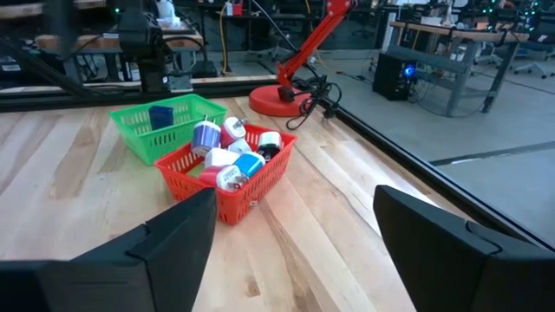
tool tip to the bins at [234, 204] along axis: 15.4 cm
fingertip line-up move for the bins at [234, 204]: 5.4 cm to the left, then 9.1 cm down
